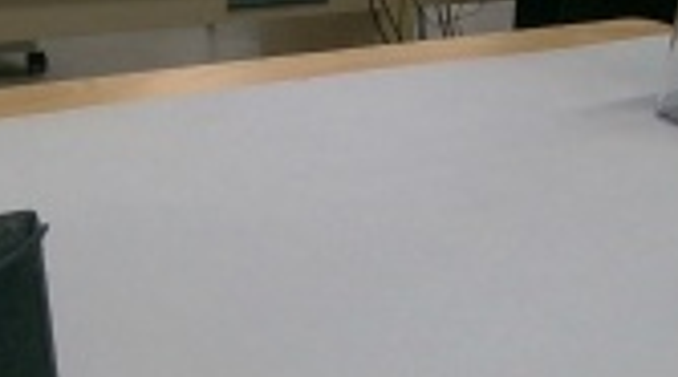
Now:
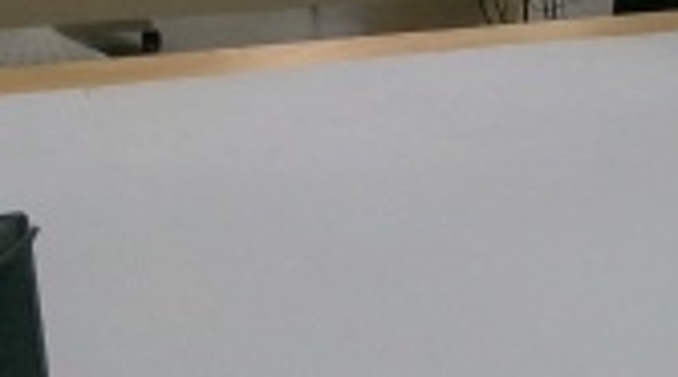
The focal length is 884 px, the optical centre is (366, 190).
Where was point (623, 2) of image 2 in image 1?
[521, 15]
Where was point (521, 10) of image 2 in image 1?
[416, 24]
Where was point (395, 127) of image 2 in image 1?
[246, 167]
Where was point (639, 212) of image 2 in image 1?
[510, 258]
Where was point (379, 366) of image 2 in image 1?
out of view
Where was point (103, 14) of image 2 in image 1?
out of view
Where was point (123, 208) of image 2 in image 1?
out of view
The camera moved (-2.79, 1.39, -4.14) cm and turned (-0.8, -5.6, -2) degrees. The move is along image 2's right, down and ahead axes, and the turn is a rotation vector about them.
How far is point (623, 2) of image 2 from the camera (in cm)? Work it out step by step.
Match in image 1: (521, 15)
Lens distortion: small
Corrected for the turn = (521, 15) rotated by (0.8, 5.6, 2) degrees = (619, 5)
Disparity in x = 619 − 623 = -4 px, too small to triangulate
Depth by eye ≈ 161.3 cm
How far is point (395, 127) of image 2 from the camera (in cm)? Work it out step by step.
Match in image 1: (246, 167)
Lens distortion: small
Corrected for the turn = (246, 167) rotated by (0.8, 5.6, 2) degrees = (334, 152)
Disparity in x = 334 − 395 = -61 px
Pixels from centre = 334 − 366 = -32 px
Depth = (focal length × move right − pixels from centre × move ahead) ÷ disparity = (884 × (-2.79) − (-32) × (-4.14)) ÷ (-61) = (-2466.36 − 132.48) ÷ (-61) = -2598.84 ÷ (-61) = 42.6 cm
